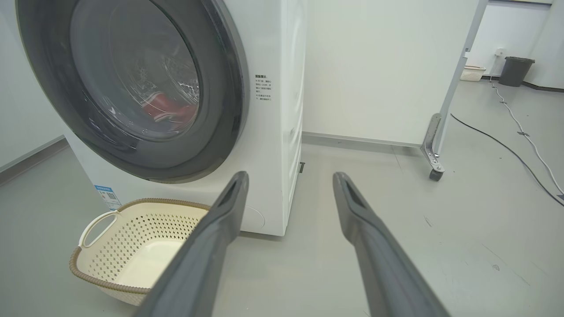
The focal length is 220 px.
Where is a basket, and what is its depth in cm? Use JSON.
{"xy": [122, 262], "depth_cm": 53.8}
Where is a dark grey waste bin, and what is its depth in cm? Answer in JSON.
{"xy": [517, 65], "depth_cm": 204.5}
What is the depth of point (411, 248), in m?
0.619
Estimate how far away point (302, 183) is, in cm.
86.7
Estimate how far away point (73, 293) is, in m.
0.492
